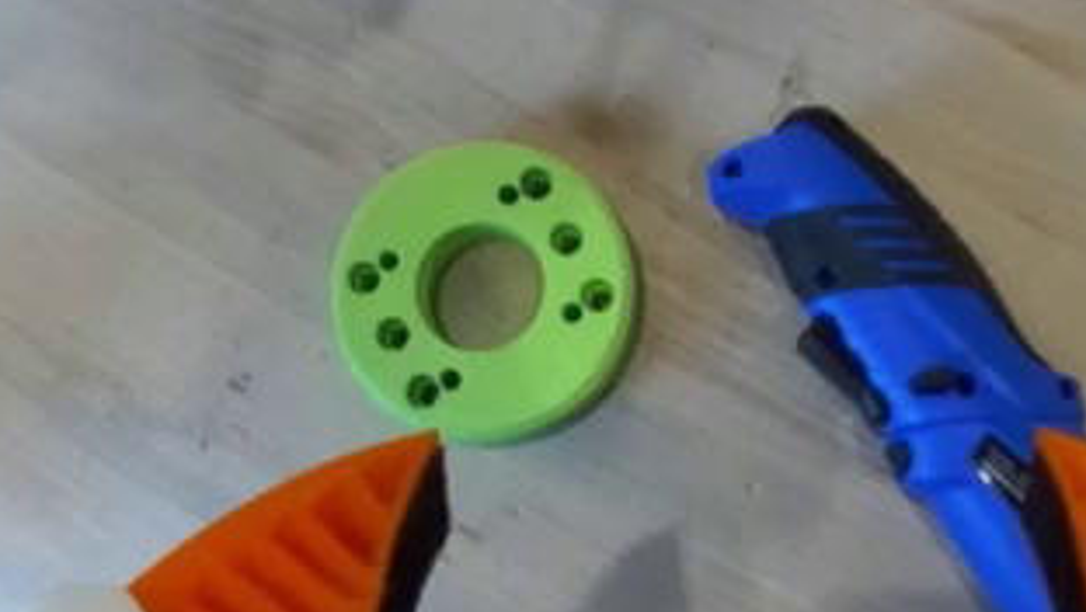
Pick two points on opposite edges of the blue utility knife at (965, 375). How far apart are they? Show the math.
Real span ~ 4.6 cm
Edges: (879, 436), (1021, 336)
Apparent span = sqrt((1021 - 879)**2 + (436 - 336)**2) = 174 px
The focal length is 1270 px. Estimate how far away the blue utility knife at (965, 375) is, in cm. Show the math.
Distance from the camera = focal length * real span / apparent span = 1270 * 4.6 / 174 = 33.6 cm
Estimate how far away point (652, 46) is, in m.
0.40
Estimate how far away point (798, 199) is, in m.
0.34
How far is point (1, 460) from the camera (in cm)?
38.7
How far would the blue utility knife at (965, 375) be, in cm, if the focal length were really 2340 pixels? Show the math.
Distance from the camera = focal length * real span / apparent span = 2340 * 4.6 / 174 = 61.9 cm
